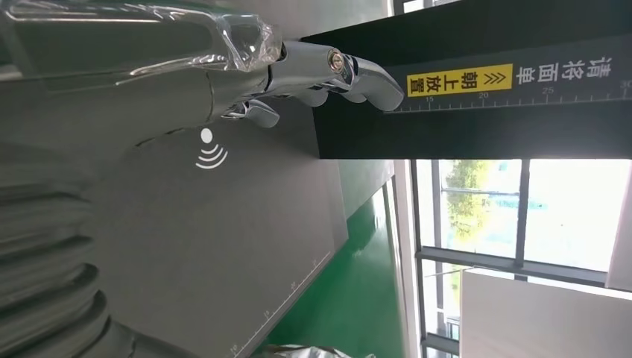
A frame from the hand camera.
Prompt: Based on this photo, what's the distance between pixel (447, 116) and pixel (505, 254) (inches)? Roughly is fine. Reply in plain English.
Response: The direct distance between pixel (447, 116) and pixel (505, 254) works out to 134 inches.

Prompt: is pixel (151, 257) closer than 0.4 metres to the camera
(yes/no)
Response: Yes

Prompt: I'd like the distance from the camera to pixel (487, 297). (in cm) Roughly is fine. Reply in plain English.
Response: From where the picture was taken, pixel (487, 297) is about 309 centimetres away.

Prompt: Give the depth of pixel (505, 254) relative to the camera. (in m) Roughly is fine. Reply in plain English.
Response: Looking through the camera, pixel (505, 254) is about 3.14 metres away.

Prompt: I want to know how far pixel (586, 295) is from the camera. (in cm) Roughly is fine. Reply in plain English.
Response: Pixel (586, 295) has a depth from the camera of 266 centimetres.

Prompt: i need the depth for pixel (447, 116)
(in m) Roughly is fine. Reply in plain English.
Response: The range from the camera to pixel (447, 116) is 0.32 metres.

